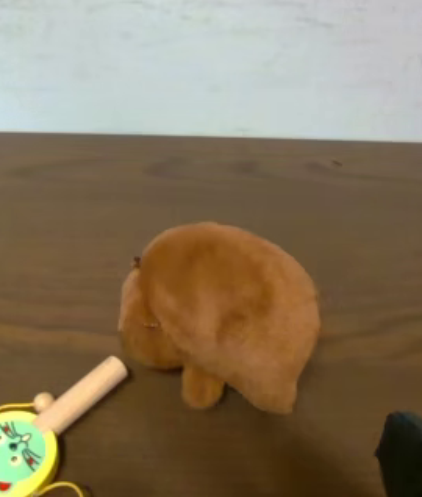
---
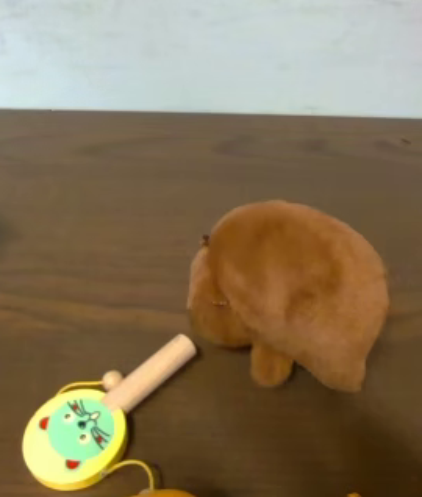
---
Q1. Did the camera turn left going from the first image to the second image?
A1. Yes

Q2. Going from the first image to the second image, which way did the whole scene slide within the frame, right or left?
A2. Right

